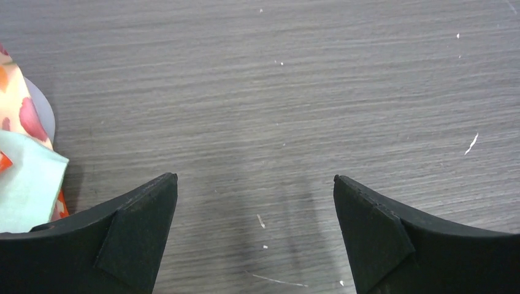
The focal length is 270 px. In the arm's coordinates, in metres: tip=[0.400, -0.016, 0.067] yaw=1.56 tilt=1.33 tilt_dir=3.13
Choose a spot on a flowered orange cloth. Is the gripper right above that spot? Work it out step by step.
Flowered orange cloth: pixel (18, 114)
Where the gripper would land: (255, 203)
Gap right in the image ≈ -0.164 m
Gap up in the image ≈ 0.050 m
Image right, in the arm's axes = (cos(yaw), sin(yaw)) = (cos(1.56), sin(1.56)) = (0.011, 1.000)
Image up, in the arm's axes = (-sin(yaw), cos(yaw)) = (-1.000, 0.011)
Move = gap right · image right + gap up · image up = -0.164 · (0.011, 1.000) + 0.050 · (-1.000, 0.011) = (-0.052, -0.163) m
Goal = tip + move = (0.400, -0.016) + (-0.052, -0.163) = (0.348, -0.179) m
Distance to move = √((-0.052)² + (-0.163)²) = 0.171 m
Lined up (within 0.02 m)? 0.171 ≥ 0.02, so no
